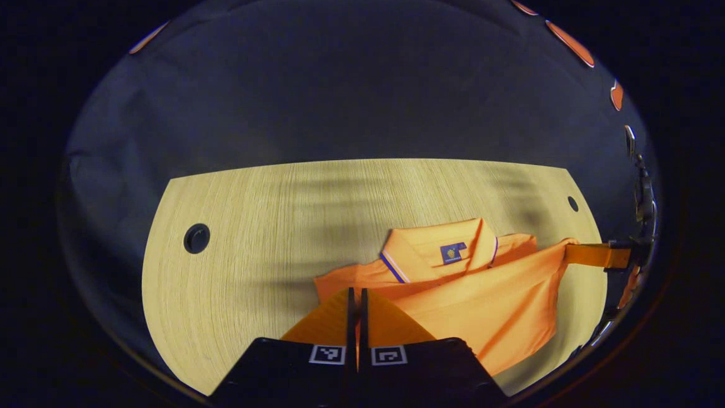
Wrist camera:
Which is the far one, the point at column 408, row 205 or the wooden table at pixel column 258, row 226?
The point at column 408, row 205
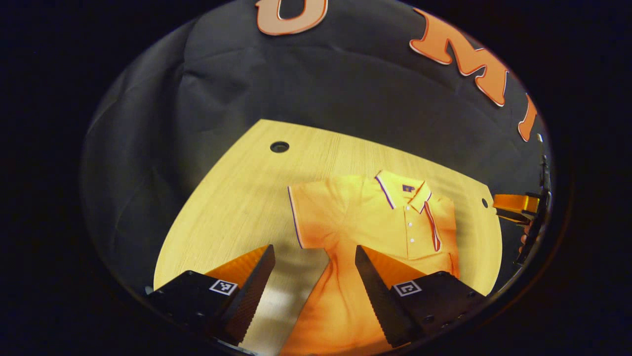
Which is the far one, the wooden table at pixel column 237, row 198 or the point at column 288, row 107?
The point at column 288, row 107
